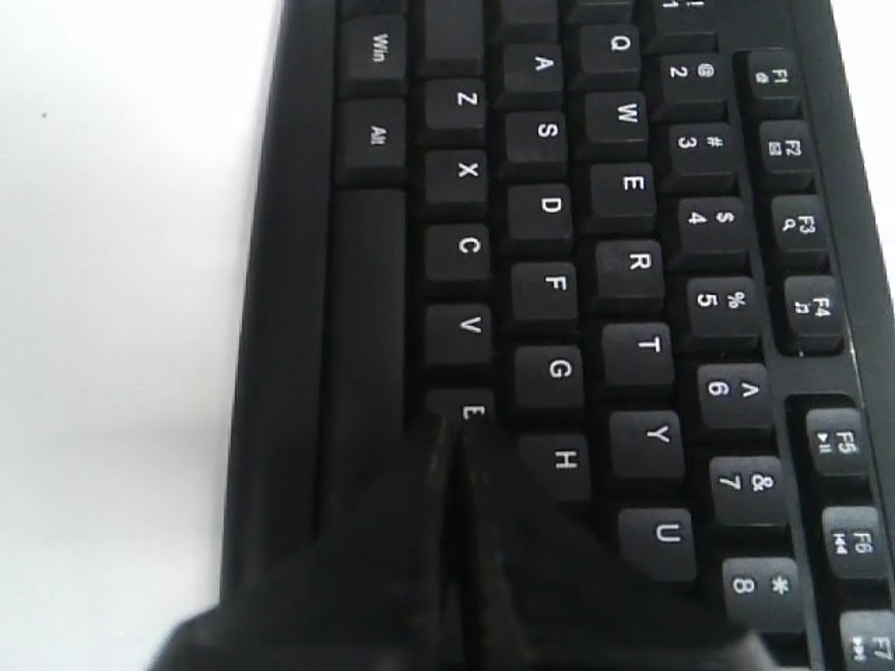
Question: Project the fingertip-to-keyboard at (x=544, y=210) vector onto the approach axis: how long is it?
Answer: 5.3 centimeters.

Question: The keyboard at (x=544, y=210) sideways from the fingers: how far?
Answer: Right: 2.1 centimeters.

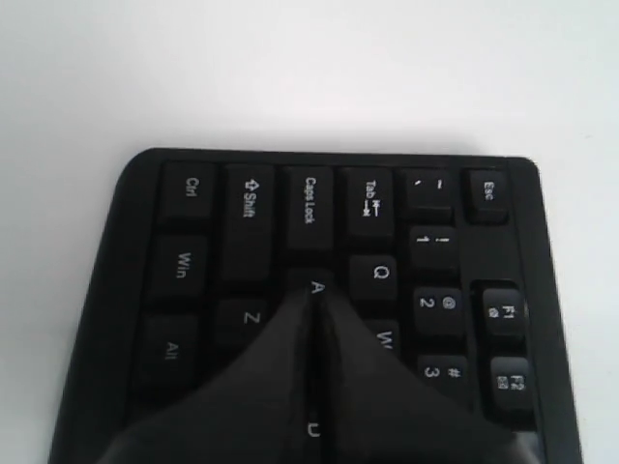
Question: Project the fingertip-to-keyboard at (x=193, y=242) vector onto the approach axis: how long is it?
Answer: 3.0 centimeters.

Question: The keyboard at (x=193, y=242) sideways from the fingers: how far?
Answer: Left: 3.6 centimeters.

